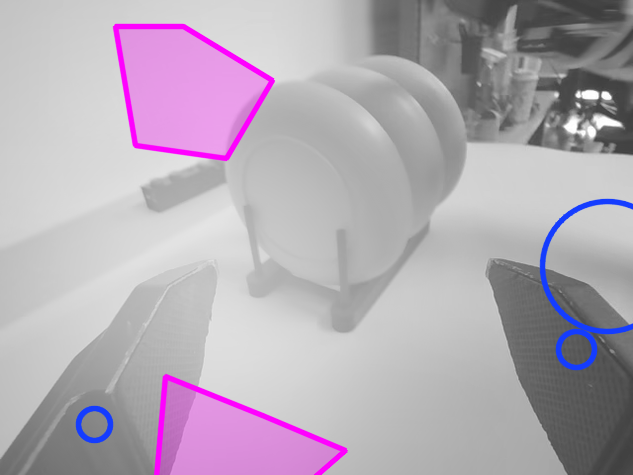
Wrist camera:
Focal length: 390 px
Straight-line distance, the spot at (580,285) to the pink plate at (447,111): 34.6 centimetres.
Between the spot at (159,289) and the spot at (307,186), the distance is 24.5 centimetres.
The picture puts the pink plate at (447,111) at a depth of 38.2 centimetres.
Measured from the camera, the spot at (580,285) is 7.3 centimetres away.
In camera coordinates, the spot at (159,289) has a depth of 7.4 centimetres.
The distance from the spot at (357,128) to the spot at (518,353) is 22.0 centimetres.
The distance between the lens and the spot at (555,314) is 7.3 centimetres.
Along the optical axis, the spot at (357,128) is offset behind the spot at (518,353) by 19.2 centimetres.
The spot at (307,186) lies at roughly 31.3 centimetres from the camera.
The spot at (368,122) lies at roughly 28.5 centimetres from the camera.
